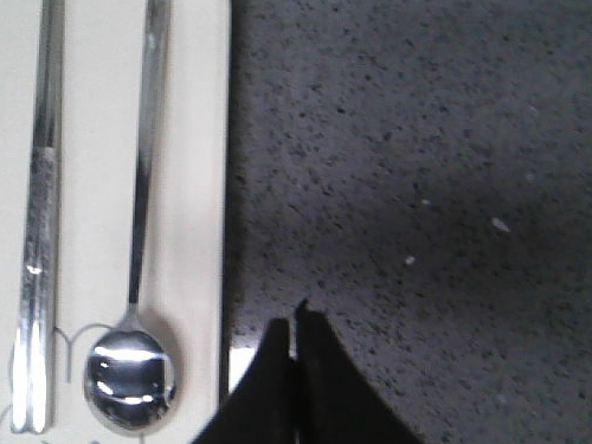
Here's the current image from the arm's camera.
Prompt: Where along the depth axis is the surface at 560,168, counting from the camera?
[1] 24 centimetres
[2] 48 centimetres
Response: 1

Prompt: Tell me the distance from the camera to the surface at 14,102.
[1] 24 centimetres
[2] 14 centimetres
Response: 1

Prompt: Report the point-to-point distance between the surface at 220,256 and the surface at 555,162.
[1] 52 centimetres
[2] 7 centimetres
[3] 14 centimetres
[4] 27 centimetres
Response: 3

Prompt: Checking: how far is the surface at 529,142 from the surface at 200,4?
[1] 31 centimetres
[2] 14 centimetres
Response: 2

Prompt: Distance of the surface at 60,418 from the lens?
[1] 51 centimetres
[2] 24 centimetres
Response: 2

